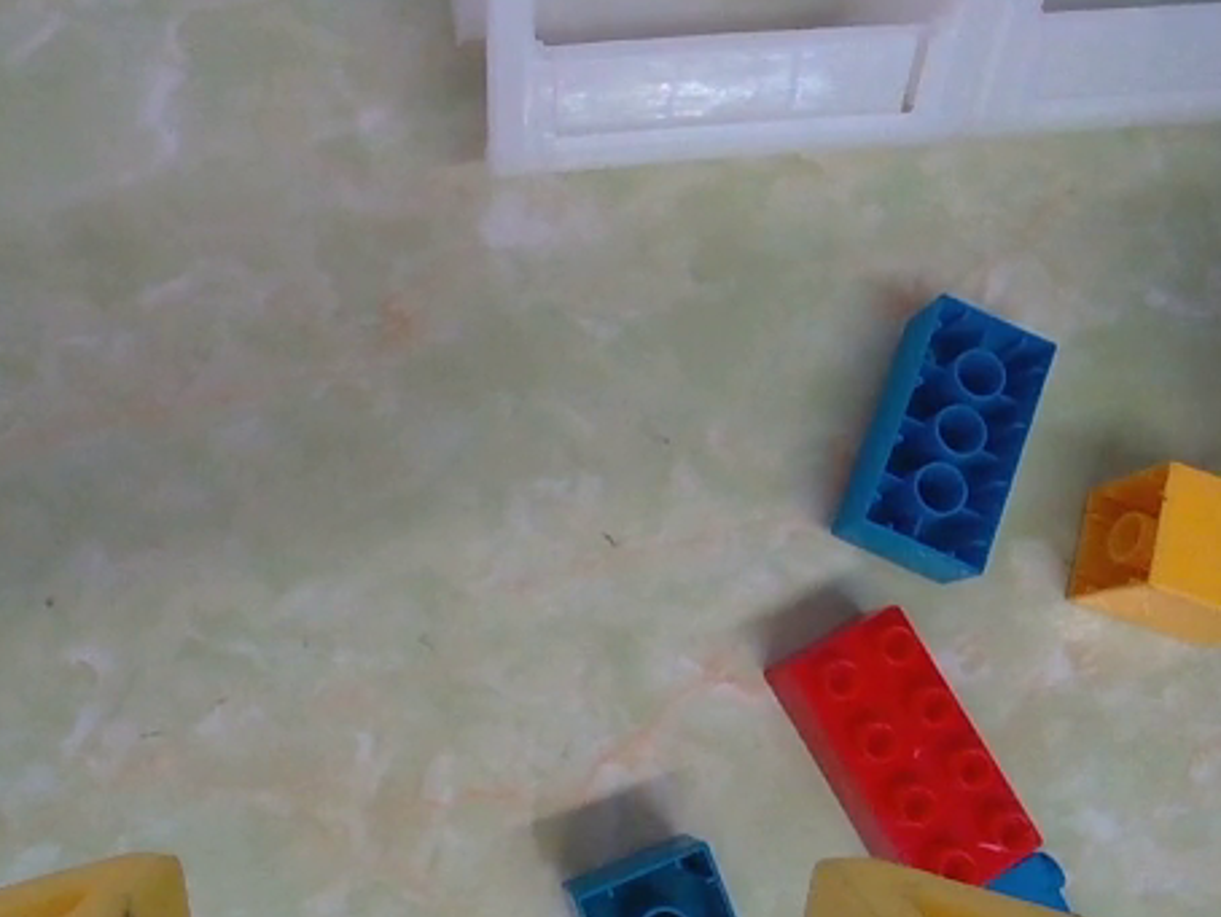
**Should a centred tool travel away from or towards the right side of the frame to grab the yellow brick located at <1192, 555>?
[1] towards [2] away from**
1

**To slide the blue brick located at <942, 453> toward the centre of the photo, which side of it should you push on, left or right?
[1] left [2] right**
2

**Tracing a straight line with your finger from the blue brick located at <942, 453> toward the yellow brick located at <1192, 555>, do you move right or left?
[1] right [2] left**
1

